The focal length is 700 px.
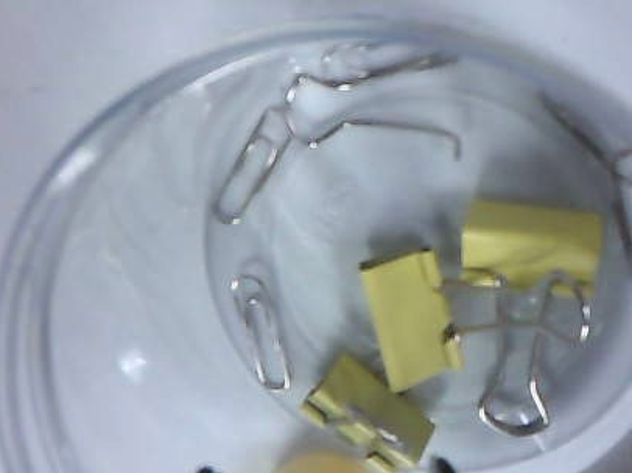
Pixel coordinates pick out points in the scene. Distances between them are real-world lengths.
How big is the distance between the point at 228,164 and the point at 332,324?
0.136ft

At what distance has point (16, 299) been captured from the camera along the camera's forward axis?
0.163 metres

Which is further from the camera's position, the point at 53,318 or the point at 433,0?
the point at 53,318

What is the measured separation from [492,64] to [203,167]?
6.5 cm

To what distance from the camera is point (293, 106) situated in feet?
0.475

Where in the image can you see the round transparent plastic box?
[73,294]

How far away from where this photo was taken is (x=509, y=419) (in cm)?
15.1

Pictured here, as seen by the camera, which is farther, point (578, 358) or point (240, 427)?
point (240, 427)

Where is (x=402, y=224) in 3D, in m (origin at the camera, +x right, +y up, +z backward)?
(0.018, 0.002, -0.145)

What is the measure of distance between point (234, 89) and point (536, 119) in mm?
62

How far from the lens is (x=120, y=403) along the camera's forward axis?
6.89 inches

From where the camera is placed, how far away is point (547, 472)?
0.499 ft

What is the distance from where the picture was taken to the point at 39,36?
0.156 metres

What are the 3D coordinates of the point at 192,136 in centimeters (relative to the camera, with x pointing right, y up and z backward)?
(-2.6, 2.1, -15.3)

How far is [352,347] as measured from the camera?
0.156 m

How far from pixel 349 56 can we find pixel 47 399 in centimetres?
10.0

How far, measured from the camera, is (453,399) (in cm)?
15.3
